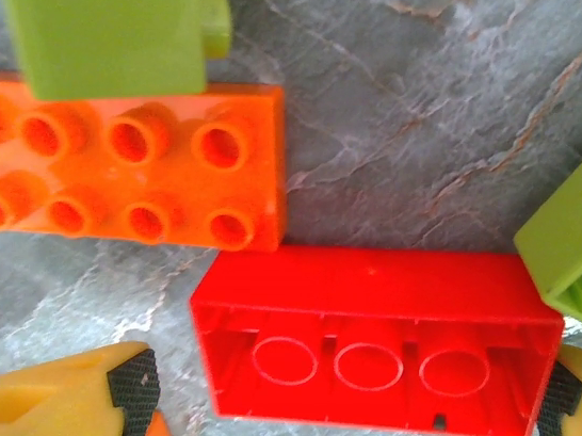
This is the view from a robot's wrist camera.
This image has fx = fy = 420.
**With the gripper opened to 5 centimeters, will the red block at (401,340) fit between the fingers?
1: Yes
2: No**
1: Yes

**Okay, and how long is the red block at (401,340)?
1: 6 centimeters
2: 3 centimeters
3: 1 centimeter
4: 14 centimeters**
1: 6 centimeters

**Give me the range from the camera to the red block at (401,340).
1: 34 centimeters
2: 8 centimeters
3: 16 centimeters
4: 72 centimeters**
2: 8 centimeters

